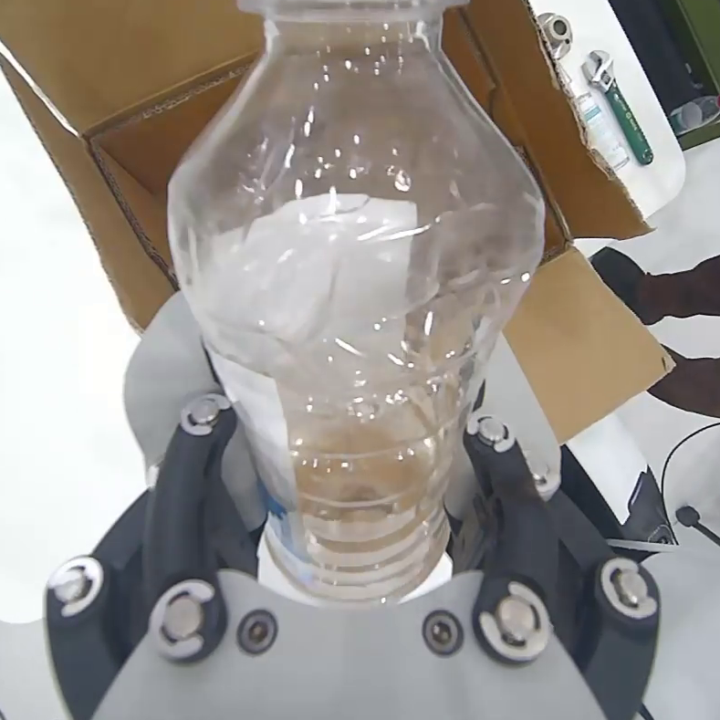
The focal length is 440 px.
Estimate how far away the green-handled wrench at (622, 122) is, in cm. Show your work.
Real size ≈ 15.4 cm
Edges: (592, 52), (641, 164)
Apparent size = √((641 − 592)² + (164 − 52)²) = 122 px
Distance from the camera = focal length × real size / apparent size = 440 × 15.4 / 122 = 55.5 cm
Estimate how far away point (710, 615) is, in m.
0.371
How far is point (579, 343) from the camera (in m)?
0.310
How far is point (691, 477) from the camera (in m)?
1.307
